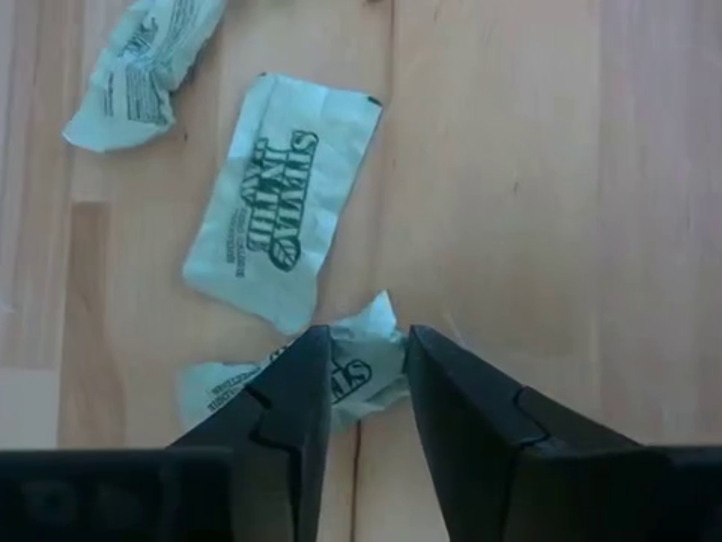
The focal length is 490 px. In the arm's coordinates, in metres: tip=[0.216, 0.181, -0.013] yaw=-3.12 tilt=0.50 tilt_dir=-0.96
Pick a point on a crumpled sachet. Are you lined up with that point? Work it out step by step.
Crumpled sachet: at (366, 359)
Where the gripper would land: (381, 351)
Offset right in the image ~ -0.003 m
Offset up in the image ~ -0.002 m
Image right, in the arm's axes = (cos(yaw), sin(yaw)) = (cos(-3.12), sin(-3.12)) = (-1.000, -0.022)
Image up, in the arm's axes = (-sin(yaw), cos(yaw)) = (0.022, -1.000)
Move = offset right * image right + offset up * image up = -0.003 * (-1.000, -0.022) + (-0.002) * (0.022, -1.000) = (0.003, 0.002) m
New position = tip + move = (0.216, 0.181) + (0.003, 0.002) = (0.219, 0.183) m
Distance to move = sqrt(0.003**2 + 0.002**2) = 0.004 m
Lined up (within 0.02 m)? 0.004 < 0.02, so yes
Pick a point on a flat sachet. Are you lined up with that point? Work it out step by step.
Flat sachet: at (282, 204)
Where the gripper would land: (381, 351)
Offset right in the image ~ -0.023 m
Offset up in the image ~ 0.035 m
Image right, in the arm's axes = (cos(yaw), sin(yaw)) = (cos(-3.12), sin(-3.12)) = (-1.000, -0.022)
Image up, in the arm's axes = (-sin(yaw), cos(yaw)) = (0.022, -1.000)
Move = offset right * image right + offset up * image up = -0.023 * (-1.000, -0.022) + 0.035 * (0.022, -1.000) = (0.024, -0.034) m
New position = tip + move = (0.216, 0.181) + (0.024, -0.034) = (0.240, 0.147) m
Distance to move = sqrt(0.024**2 + (-0.034)**2) = 0.042 m
Lined up (within 0.02 m)? 0.042 >= 0.02, so no
